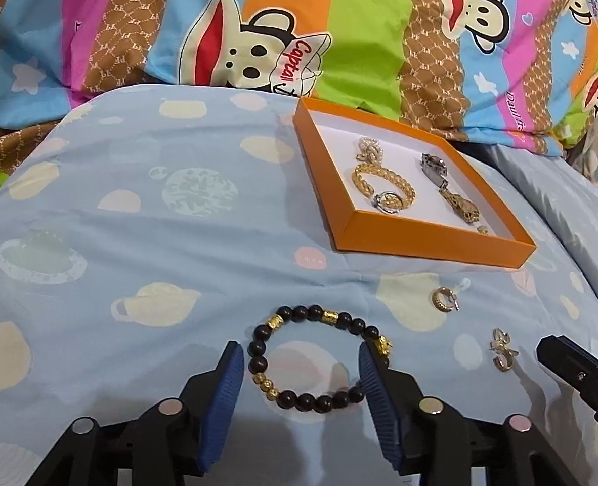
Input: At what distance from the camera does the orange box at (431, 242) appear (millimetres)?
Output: 202 millimetres
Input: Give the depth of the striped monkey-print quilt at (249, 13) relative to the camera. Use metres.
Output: 0.346 metres
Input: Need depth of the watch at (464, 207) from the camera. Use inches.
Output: 11.0 inches
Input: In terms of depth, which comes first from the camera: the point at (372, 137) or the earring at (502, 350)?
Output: the earring at (502, 350)
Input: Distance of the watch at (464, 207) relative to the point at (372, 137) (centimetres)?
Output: 14.4 centimetres
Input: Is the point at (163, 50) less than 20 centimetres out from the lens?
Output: nope
